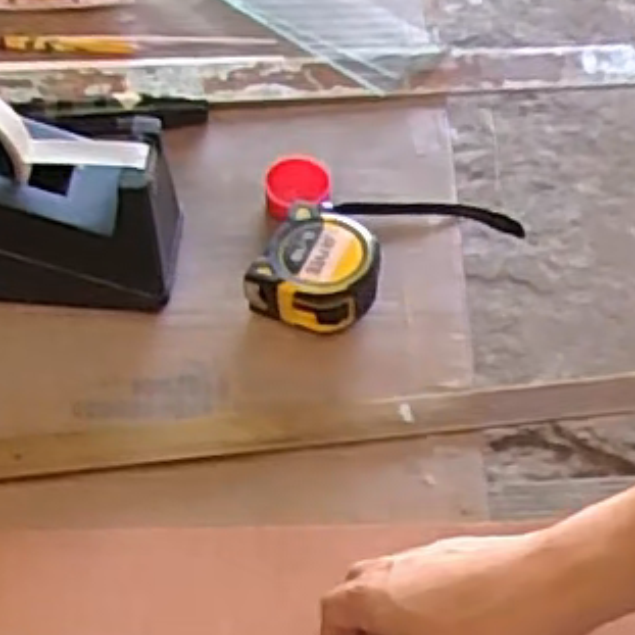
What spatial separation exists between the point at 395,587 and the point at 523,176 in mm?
1434

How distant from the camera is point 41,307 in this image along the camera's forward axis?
26.48 inches

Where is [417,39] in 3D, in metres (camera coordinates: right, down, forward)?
(0.069, -0.190, 0.816)

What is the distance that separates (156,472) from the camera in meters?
0.61

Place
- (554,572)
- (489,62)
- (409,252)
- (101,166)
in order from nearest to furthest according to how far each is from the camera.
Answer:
(554,572) → (101,166) → (409,252) → (489,62)

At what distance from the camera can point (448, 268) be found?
70.8 cm

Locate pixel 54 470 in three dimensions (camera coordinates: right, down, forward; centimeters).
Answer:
(-13.9, 8.1, 61.0)

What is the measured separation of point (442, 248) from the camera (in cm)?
71.6

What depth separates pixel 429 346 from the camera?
668 mm

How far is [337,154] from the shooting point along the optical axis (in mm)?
748

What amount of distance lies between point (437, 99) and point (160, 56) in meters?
0.19

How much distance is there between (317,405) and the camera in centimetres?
63.9

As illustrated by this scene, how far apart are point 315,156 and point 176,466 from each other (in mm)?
240

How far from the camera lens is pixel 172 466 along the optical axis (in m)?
0.61

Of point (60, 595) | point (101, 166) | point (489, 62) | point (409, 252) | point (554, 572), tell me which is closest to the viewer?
point (554, 572)

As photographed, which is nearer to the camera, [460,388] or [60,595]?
[60,595]

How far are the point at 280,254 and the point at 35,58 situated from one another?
263 mm

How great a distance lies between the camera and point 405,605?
17.74 inches

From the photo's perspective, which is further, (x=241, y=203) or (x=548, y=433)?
(x=241, y=203)

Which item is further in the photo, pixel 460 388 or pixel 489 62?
pixel 489 62

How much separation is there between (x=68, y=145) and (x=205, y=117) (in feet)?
0.52

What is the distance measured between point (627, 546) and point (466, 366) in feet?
0.84

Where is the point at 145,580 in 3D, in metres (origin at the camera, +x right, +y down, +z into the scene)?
(-0.085, 0.131, 0.567)
